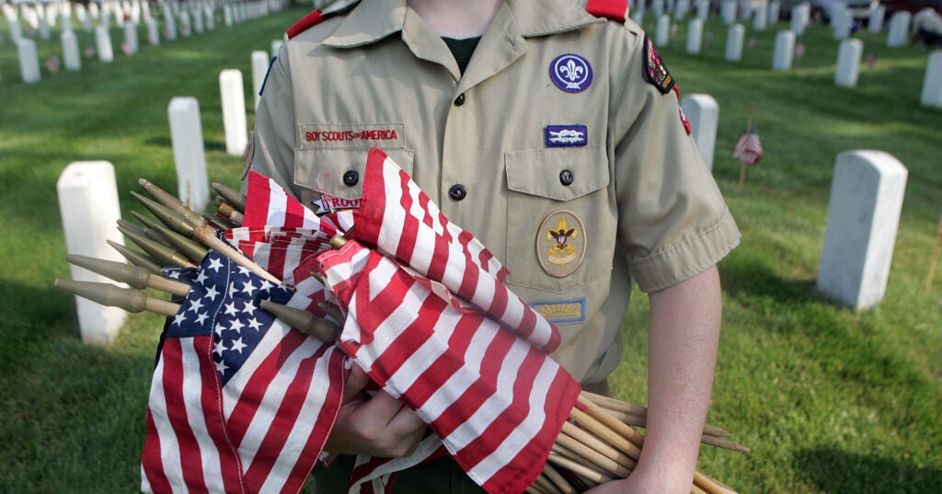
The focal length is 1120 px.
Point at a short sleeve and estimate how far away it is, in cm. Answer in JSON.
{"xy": [663, 183], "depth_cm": 113.0}
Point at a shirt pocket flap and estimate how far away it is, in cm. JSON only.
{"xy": [339, 166], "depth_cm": 117.2}
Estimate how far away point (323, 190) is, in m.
1.18
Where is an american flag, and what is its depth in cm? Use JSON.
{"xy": [439, 248], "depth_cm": 104.3}
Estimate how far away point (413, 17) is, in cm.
116.1
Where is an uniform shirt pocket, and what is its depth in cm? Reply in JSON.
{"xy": [558, 218], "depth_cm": 117.3}
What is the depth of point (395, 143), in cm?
116.6
